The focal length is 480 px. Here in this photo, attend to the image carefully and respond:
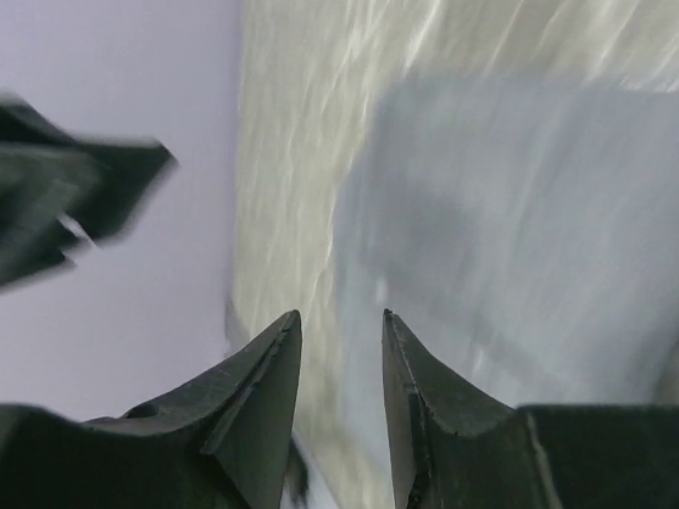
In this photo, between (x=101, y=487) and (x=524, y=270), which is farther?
(x=524, y=270)

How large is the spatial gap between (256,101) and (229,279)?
332 mm

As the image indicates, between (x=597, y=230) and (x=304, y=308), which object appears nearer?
(x=597, y=230)

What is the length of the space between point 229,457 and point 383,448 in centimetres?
33.6

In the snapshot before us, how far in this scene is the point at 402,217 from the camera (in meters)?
0.330

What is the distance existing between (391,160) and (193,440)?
0.297m

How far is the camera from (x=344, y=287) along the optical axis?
42.5 centimetres

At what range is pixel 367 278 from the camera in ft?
1.251

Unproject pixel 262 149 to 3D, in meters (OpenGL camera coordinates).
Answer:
(-0.098, 0.135, -0.620)

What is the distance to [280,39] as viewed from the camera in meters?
0.534

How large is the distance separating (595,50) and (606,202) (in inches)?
2.53

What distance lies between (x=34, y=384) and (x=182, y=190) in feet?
1.285

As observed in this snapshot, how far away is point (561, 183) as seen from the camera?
0.217m

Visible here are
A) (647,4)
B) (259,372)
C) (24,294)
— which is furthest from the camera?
(24,294)

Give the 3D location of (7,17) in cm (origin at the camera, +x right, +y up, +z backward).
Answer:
(-39.8, 28.5, -59.0)

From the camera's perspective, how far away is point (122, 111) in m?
0.675

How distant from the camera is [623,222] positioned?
19.0 cm

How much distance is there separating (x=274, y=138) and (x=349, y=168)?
19.9cm

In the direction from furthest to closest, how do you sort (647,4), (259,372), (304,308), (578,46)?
(304,308) → (578,46) → (647,4) → (259,372)

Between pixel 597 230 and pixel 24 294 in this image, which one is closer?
pixel 597 230

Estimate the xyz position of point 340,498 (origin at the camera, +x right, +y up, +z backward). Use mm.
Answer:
(1, -241, -465)

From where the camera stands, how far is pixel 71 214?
267 mm

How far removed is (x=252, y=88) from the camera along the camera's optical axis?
643mm
